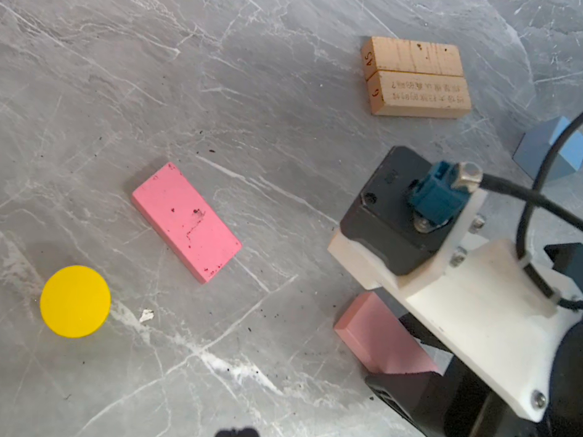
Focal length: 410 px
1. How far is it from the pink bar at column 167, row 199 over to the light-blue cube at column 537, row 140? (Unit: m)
0.278 m
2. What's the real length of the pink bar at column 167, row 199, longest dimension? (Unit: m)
0.060 m
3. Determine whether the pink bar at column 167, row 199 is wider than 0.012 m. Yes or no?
Yes
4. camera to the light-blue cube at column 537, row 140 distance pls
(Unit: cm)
30.8 cm
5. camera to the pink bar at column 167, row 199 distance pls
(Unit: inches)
8.8 in
